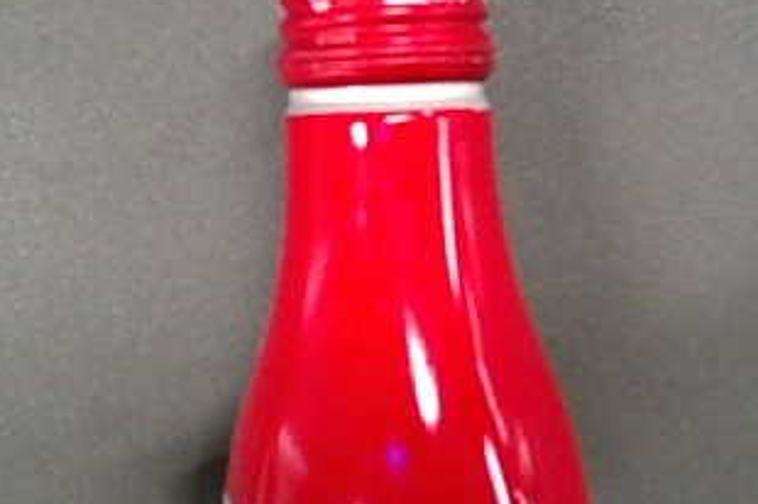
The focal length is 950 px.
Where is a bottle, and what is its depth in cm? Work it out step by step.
Location: (402, 387)
Opposite edges: (250, 381), (556, 381)
Size in the image = 556 - 250 = 306 px
True size ≈ 4.2 cm
Distance from the camera = focal length × true size / size in the image = 950 × 4.2 / 306 = 13.0 cm
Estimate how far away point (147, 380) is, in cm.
15.5
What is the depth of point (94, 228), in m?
0.151
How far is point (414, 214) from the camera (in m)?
0.121
